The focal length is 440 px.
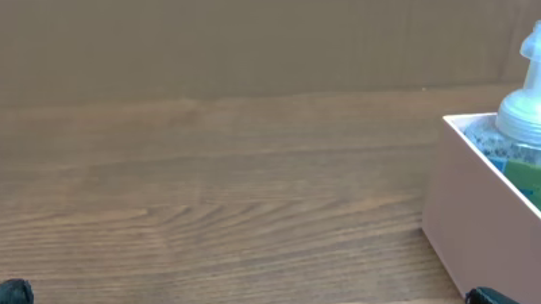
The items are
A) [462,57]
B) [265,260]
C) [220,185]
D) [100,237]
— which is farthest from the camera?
[462,57]

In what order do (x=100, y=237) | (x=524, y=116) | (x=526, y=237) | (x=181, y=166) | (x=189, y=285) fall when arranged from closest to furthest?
(x=526, y=237), (x=524, y=116), (x=189, y=285), (x=100, y=237), (x=181, y=166)

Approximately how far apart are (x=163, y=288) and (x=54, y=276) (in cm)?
8.9

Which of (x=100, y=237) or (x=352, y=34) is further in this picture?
(x=352, y=34)

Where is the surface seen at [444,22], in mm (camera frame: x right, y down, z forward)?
(230, -172, 587)

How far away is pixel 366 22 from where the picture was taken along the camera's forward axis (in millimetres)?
578

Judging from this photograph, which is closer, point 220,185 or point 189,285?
point 189,285

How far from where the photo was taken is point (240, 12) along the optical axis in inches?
21.93

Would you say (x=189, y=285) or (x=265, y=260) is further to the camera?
(x=265, y=260)

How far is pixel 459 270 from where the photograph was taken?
1.024ft

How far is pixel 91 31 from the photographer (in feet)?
1.816

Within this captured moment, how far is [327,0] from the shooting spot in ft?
1.834

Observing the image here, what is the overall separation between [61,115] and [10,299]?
54.8 cm

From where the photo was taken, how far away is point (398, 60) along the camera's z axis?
0.610 metres

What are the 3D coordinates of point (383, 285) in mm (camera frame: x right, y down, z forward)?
(82, 97, 321)

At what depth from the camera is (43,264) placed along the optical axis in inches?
13.36

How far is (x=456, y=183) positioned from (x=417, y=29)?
344 millimetres

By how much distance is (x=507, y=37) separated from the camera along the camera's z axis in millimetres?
606

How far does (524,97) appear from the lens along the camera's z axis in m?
0.280

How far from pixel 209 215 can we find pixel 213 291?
8.8cm

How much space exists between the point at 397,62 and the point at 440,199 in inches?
12.81

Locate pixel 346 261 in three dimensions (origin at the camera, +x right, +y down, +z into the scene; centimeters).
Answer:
(5.8, 8.4, 34.2)
